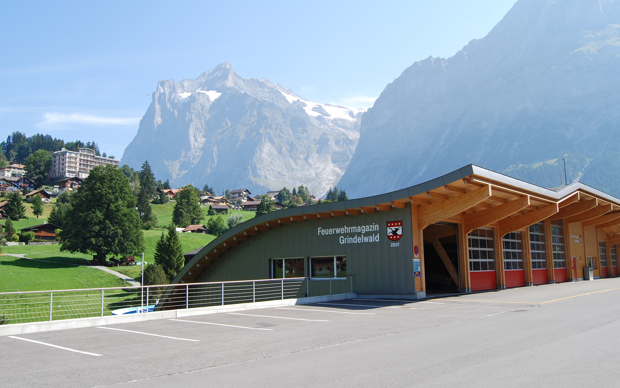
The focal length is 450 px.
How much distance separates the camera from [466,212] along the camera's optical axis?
76.1ft

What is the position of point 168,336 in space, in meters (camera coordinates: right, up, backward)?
(-3.29, -3.31, -10.54)

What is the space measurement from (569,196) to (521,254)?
4818 millimetres

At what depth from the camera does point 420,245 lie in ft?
66.5

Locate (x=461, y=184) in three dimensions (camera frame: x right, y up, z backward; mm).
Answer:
(6280, 395, -18425)

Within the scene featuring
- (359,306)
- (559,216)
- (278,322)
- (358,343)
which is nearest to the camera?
(358,343)

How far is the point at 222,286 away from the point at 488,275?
51.3 ft

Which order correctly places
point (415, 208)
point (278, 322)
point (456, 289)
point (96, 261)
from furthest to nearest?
1. point (96, 261)
2. point (456, 289)
3. point (415, 208)
4. point (278, 322)

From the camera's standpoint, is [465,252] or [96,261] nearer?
[465,252]

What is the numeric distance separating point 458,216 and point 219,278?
50.9ft

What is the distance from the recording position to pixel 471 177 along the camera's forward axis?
57.8 feet

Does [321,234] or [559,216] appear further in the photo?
[559,216]

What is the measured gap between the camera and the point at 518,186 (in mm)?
20551

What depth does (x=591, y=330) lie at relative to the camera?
9905mm

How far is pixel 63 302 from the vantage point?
134ft

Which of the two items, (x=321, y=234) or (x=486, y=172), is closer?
(x=486, y=172)

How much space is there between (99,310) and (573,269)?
34677 mm

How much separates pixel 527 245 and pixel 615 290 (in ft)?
19.6

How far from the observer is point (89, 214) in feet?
197

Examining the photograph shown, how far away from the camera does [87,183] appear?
208 ft

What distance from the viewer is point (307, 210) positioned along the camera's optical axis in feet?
75.7

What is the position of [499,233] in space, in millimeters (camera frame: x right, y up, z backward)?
(10947, -2254, -25720)

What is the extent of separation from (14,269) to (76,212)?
34.0 ft
